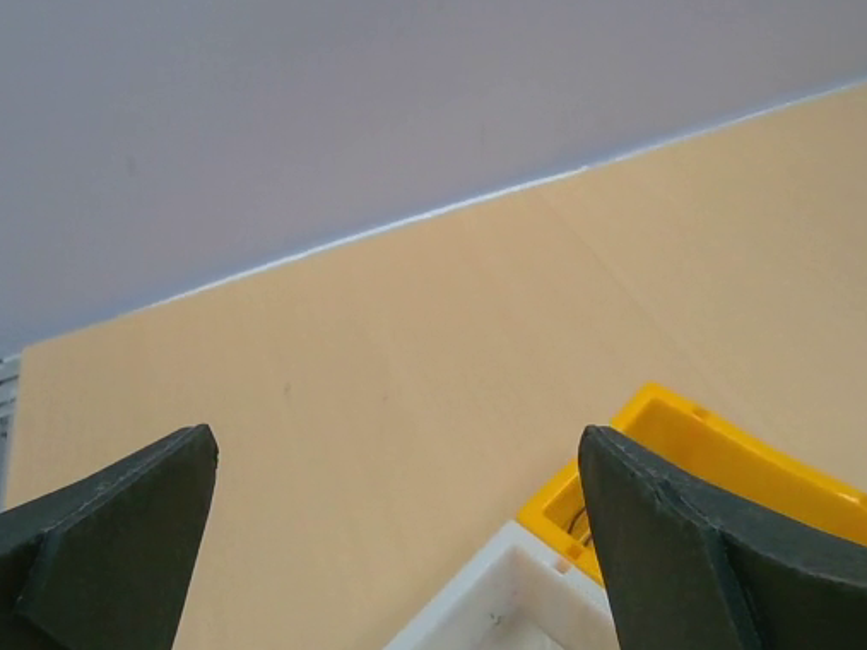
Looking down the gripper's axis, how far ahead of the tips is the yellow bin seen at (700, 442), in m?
0.114
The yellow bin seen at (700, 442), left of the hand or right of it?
right
